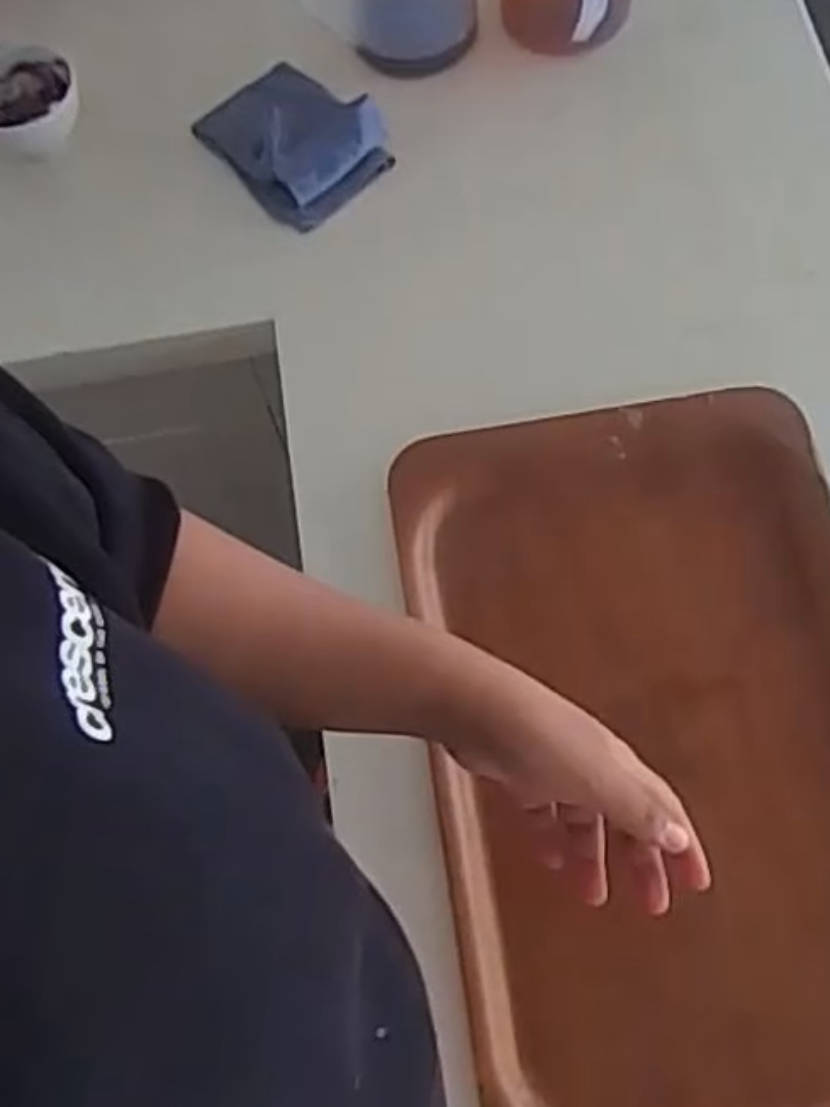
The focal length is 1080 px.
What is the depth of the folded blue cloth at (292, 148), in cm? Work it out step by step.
Edge pixels: (250, 195), (370, 98)
True size ≈ 13.2 cm
Apparent size = √((370 − 250)² + (195 − 98)²) = 154 px
Distance = focal length × true size ÷ apparent size = 1080 × 13.2 ÷ 154 = 92.6 cm
